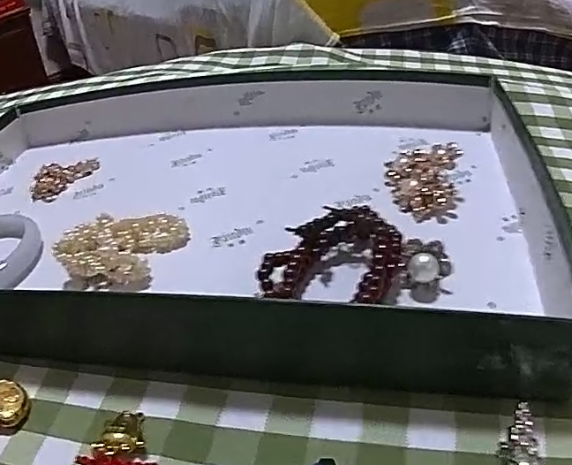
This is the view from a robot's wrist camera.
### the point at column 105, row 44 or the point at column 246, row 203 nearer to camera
the point at column 246, row 203

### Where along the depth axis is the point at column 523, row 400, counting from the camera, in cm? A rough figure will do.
roughly 15 cm

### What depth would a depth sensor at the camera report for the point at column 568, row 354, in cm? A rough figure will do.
roughly 14 cm

